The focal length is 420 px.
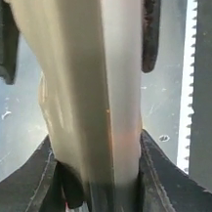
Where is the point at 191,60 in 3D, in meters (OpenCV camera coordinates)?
(0.090, -0.049, 0.444)

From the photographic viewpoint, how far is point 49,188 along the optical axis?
0.09m

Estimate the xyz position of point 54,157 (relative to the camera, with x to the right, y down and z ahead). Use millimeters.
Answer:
(-14, 14, 112)

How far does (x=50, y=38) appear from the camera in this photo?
7.1 centimetres

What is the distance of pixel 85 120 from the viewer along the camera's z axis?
3.36 inches

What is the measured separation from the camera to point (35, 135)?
22.82 inches

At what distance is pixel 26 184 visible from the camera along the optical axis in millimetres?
94

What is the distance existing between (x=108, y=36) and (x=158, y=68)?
15.91 inches

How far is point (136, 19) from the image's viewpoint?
72mm

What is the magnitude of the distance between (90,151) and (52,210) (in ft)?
0.05

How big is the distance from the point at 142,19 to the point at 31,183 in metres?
0.04

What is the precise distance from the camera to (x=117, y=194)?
106 millimetres

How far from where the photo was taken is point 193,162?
40.9 cm

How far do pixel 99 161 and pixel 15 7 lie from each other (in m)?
0.04

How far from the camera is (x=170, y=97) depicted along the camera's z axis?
1.477 ft

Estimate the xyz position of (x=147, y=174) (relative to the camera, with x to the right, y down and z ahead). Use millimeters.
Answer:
(10, 16, 102)

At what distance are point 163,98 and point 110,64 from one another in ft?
1.27
